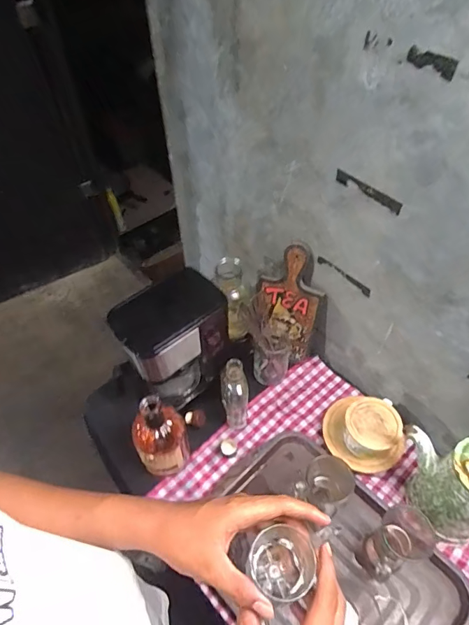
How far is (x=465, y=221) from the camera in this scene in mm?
537

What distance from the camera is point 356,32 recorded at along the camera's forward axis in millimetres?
526

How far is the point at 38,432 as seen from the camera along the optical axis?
190.6 cm

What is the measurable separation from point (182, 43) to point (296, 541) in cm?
85.3

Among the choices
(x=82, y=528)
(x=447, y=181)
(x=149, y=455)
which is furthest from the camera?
(x=149, y=455)

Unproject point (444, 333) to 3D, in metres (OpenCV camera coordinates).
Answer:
(0.345, 0.035, 0.660)

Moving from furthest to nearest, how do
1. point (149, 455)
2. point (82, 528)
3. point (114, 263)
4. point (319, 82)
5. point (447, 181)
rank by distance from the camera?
point (114, 263)
point (149, 455)
point (319, 82)
point (447, 181)
point (82, 528)

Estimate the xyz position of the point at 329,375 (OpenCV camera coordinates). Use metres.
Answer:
(0.220, 0.145, 0.932)

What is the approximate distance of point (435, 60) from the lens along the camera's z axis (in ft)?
1.544

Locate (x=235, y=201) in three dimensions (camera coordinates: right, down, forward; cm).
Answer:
(0.3, -25.3, 92.9)

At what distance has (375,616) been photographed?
0.638 m

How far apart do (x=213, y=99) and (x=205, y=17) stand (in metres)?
0.131

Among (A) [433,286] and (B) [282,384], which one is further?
(B) [282,384]

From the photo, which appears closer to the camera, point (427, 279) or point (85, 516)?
point (85, 516)

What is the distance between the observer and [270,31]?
63.1 centimetres

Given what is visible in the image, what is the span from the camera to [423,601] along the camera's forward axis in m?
0.649

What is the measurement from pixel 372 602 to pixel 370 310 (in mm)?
492

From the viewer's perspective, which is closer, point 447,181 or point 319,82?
point 447,181

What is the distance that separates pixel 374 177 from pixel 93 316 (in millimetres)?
1738

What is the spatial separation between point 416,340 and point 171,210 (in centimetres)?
226.2

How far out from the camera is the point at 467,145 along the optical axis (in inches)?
18.90

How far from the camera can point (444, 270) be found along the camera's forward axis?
0.600m

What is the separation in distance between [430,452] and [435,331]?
199 mm
